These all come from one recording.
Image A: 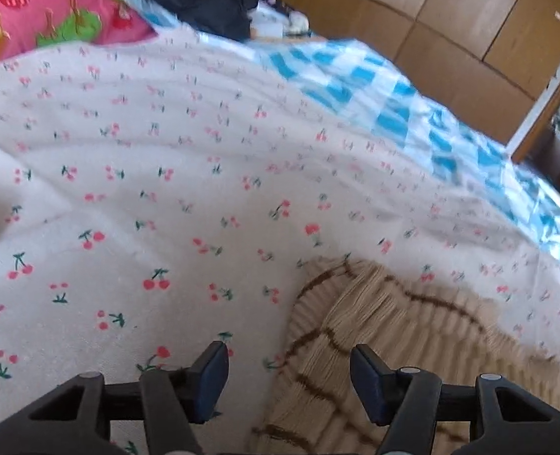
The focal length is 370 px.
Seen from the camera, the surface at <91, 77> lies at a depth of 326 mm.
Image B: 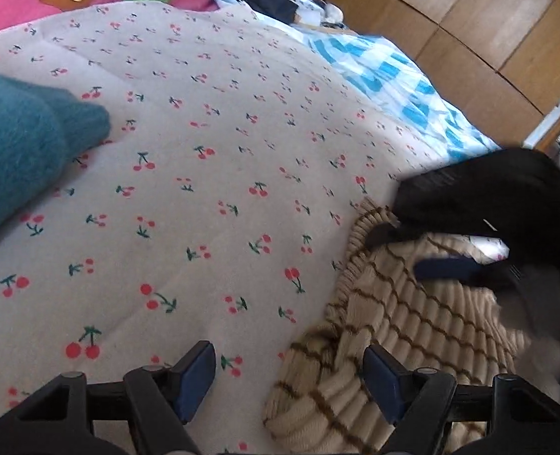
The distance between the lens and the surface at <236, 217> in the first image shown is 253 mm.
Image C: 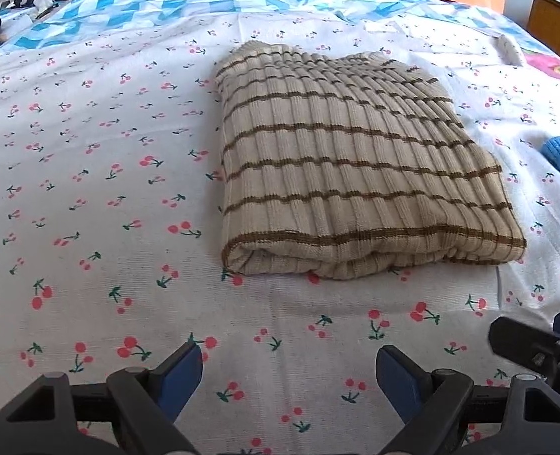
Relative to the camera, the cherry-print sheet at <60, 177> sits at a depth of 258 mm.
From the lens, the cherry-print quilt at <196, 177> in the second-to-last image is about 227 mm away.
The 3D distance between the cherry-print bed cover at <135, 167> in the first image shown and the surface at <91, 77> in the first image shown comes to 168 mm.
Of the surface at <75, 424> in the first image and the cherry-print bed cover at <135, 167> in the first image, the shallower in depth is the surface at <75, 424> in the first image.
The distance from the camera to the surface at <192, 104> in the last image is 333 mm.
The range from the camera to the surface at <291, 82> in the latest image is 241 mm.
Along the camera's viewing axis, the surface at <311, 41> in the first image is 946 mm out.
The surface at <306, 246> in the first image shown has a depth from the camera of 264 mm.
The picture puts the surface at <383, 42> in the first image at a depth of 1860 mm.
